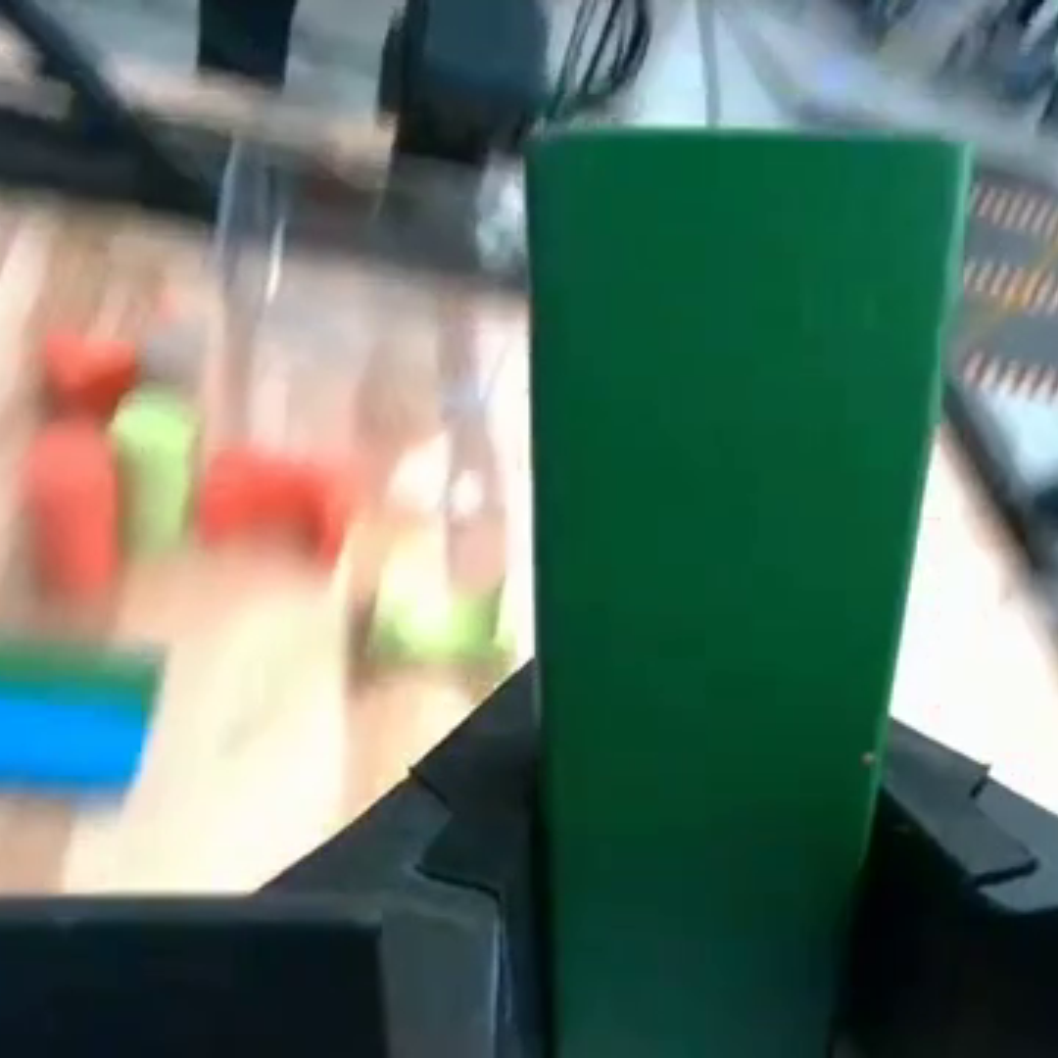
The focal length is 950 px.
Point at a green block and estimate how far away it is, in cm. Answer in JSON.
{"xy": [745, 251], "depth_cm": 5.8}
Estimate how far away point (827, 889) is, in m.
0.075
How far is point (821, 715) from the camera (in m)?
0.070
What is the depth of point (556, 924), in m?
0.077
